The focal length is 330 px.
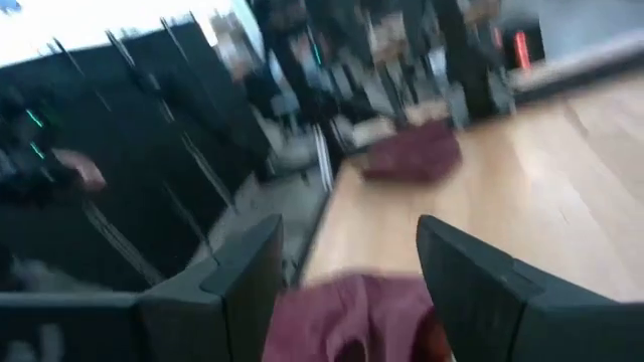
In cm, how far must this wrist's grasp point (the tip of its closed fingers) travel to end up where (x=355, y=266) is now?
44.2

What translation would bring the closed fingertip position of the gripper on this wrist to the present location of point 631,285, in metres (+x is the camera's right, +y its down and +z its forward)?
(0.294, 0.084, 0.207)

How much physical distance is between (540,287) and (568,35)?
3.477 meters

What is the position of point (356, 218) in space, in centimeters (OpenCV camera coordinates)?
(7.1, 7.5, 64.8)

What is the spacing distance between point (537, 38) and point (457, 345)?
2.786 m

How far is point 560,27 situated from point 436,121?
2921 millimetres

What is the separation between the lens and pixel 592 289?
33.0 cm

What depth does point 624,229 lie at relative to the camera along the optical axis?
36.4 centimetres

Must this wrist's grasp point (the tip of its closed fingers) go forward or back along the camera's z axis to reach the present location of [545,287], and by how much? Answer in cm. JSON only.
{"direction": "back", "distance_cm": 4.9}

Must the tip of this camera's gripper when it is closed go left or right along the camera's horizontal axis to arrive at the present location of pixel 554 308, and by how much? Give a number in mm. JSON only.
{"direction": "right", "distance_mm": 28}

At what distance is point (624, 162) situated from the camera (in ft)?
1.449

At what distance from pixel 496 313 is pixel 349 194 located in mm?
676

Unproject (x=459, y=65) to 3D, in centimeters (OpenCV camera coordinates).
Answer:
(27.8, -23.2, 65.1)

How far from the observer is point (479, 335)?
75 millimetres

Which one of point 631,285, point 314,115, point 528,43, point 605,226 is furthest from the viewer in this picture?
point 528,43

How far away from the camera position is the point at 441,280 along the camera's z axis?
0.305ft

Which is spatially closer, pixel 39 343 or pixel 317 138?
pixel 39 343

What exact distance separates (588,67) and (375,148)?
45.9 cm

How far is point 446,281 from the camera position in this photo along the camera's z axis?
9.0 centimetres

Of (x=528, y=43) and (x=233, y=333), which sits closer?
(x=233, y=333)

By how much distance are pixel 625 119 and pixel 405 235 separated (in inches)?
15.39

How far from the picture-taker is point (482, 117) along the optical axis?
71.1 cm

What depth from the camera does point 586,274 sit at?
1.132 ft

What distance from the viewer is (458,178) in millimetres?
595

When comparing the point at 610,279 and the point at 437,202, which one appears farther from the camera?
the point at 437,202

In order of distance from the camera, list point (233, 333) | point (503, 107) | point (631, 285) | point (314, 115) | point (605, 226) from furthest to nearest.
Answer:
point (314, 115) > point (503, 107) > point (605, 226) > point (631, 285) > point (233, 333)

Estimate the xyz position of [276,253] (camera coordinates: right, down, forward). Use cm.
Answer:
(-1.3, 2.0, 9.1)
